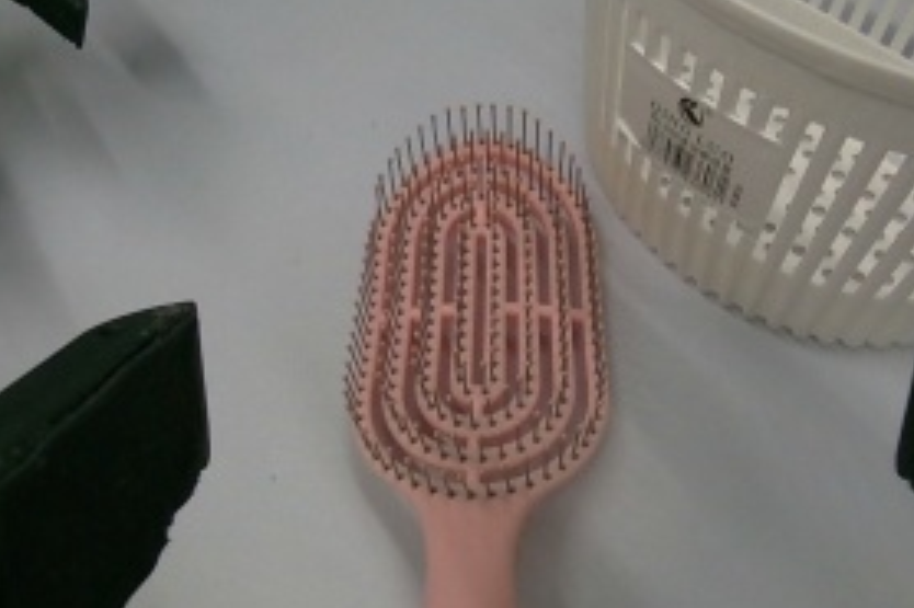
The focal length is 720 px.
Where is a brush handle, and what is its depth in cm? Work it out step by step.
Position in the image: (481, 599)
Endpoints: (430, 586), (515, 588)
Size in the image = √((515 − 430)² + (588 − 586)²) = 85 px
Actual size ≈ 1.9 cm
Distance from the camera = focal length × actual size ÷ size in the image = 720 × 1.9 ÷ 85 = 16.1 cm
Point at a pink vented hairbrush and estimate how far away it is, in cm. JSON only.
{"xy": [478, 389], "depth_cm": 19.2}
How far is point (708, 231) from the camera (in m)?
0.19
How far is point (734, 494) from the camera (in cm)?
18.6
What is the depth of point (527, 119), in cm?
26.8
